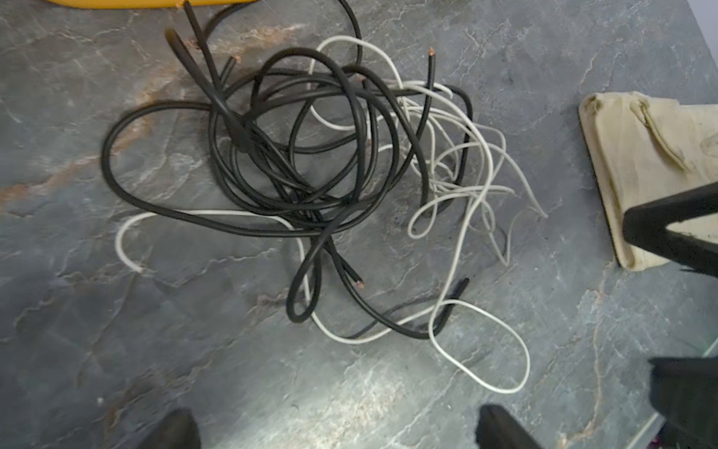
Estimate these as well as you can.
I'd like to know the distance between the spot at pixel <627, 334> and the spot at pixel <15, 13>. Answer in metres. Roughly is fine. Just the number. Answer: 0.40
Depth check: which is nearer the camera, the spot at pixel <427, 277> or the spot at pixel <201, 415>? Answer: spot at pixel <201, 415>
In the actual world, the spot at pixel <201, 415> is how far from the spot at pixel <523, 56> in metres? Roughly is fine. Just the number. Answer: 0.31
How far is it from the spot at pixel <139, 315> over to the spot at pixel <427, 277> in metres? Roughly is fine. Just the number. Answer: 0.15
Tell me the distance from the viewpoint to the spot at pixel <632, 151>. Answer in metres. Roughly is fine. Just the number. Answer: 0.32
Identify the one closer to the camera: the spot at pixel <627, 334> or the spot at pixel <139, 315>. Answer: spot at pixel <139, 315>
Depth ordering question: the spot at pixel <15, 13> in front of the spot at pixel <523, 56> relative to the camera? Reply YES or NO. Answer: YES
